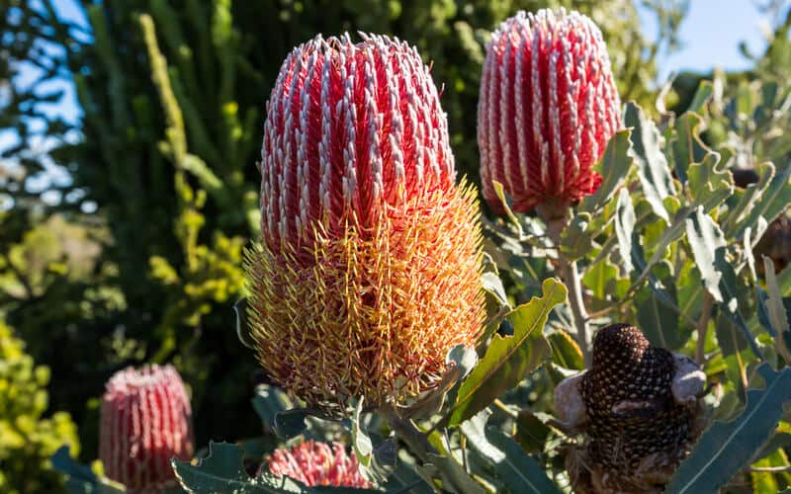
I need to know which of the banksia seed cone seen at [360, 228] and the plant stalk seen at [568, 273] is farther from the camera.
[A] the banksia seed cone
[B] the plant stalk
B
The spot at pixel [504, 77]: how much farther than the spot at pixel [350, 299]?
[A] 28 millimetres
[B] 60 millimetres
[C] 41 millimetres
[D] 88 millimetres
D
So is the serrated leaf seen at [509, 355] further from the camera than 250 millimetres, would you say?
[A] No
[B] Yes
B
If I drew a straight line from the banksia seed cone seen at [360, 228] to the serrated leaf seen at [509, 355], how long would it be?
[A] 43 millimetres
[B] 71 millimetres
B
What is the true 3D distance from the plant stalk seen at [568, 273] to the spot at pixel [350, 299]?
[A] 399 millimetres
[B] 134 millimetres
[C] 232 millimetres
B
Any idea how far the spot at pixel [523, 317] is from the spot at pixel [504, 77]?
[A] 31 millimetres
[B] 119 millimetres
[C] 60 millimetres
B
